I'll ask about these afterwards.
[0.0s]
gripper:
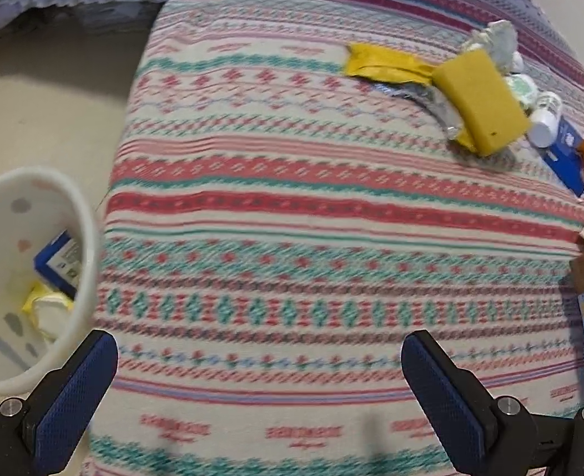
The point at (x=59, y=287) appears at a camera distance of 290 millimetres.
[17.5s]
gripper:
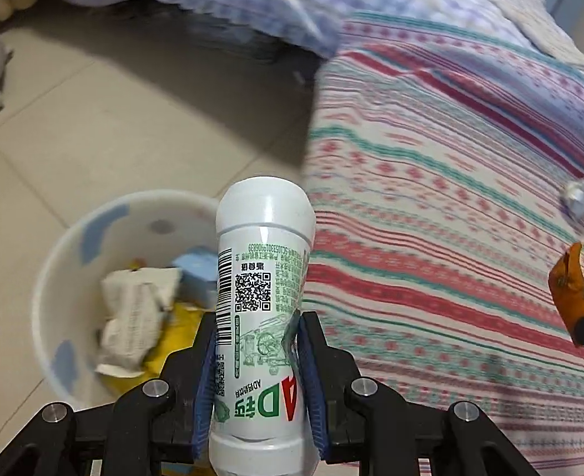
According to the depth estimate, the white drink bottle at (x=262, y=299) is 96 millimetres from the camera.
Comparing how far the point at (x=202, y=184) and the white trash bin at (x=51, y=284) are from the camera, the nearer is the white trash bin at (x=51, y=284).
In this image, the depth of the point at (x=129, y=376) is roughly 247 millimetres.
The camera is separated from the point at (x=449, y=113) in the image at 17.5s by 372 millimetres.
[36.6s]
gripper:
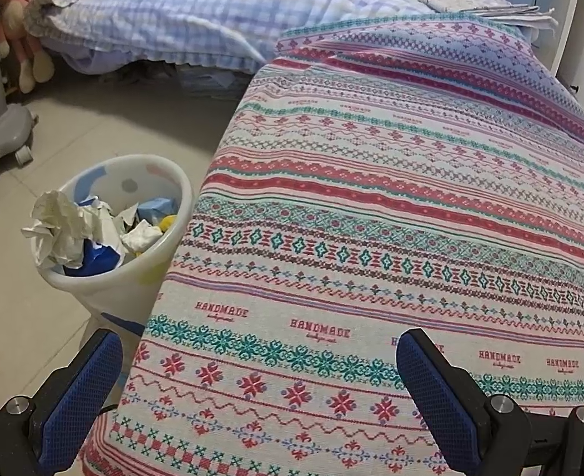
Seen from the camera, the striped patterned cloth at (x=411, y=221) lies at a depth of 292 millimetres.
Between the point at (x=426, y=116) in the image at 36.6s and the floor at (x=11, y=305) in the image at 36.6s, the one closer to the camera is the point at (x=426, y=116) in the image at 36.6s.
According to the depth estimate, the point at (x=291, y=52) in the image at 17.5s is 903 millimetres from the camera.
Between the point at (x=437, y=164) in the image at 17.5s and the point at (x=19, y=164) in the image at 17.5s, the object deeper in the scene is the point at (x=19, y=164) in the image at 17.5s.
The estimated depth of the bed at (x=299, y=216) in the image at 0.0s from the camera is 213 millimetres.
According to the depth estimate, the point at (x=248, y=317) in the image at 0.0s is 184 millimetres from the camera.
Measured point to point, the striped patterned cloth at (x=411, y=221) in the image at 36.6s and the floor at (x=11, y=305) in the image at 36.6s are 743 millimetres apart.
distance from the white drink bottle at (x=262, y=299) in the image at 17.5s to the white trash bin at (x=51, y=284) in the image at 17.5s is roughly 195 millimetres
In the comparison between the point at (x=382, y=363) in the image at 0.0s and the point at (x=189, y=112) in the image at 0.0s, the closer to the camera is the point at (x=382, y=363) in the image at 0.0s.
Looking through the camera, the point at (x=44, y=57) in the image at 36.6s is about 1028 millimetres away.
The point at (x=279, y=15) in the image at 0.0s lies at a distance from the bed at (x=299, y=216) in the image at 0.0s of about 245 millimetres.
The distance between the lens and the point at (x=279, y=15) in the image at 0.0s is 311 millimetres.
